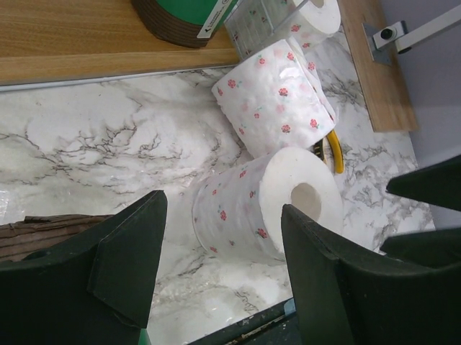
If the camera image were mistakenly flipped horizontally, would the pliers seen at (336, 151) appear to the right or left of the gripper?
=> left
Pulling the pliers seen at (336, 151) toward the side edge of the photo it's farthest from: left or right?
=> left
